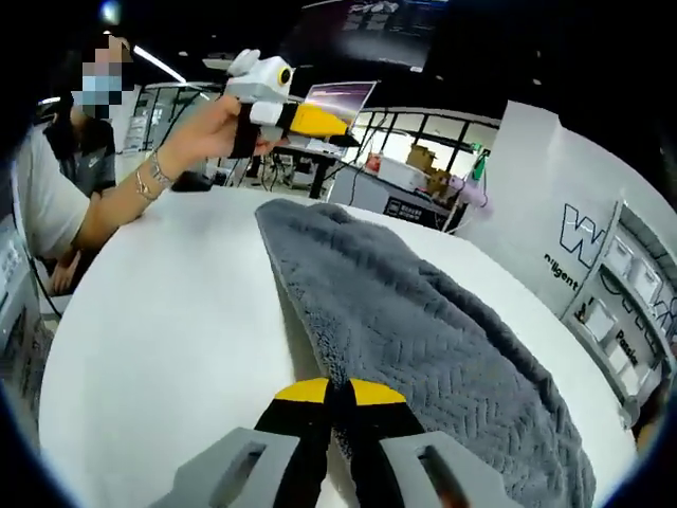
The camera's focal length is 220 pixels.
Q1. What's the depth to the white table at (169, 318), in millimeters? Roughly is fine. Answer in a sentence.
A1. Seen from the camera, the white table at (169, 318) lies at a depth of 136 mm.

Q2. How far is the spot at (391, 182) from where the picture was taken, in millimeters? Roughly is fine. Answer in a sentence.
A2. Relative to the camera, the spot at (391, 182) sits at a depth of 2024 mm.

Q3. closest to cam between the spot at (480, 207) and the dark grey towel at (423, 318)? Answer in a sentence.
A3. In this photo, of the spot at (480, 207) and the dark grey towel at (423, 318), the one closer to the camera is the dark grey towel at (423, 318).

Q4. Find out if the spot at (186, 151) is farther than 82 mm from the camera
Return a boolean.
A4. True

